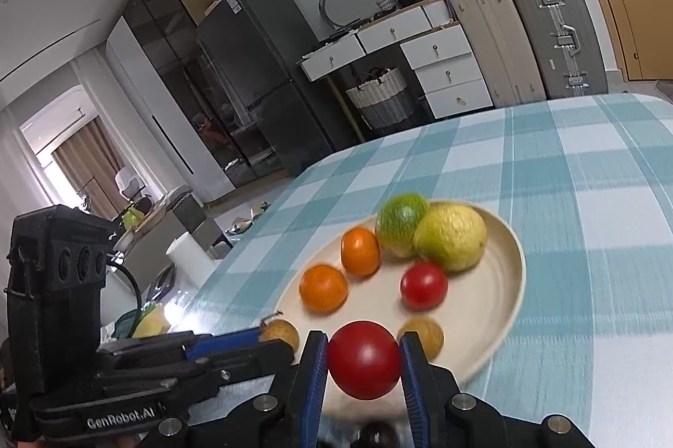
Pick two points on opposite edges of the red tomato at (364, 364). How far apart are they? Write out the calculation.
Physical size ≈ 3.2 cm
Edge pixels: (364, 320), (364, 400)
Size in pixels = 400 − 320 = 80 px
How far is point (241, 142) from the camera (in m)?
2.560
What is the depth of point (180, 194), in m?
1.580
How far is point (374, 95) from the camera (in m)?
1.679
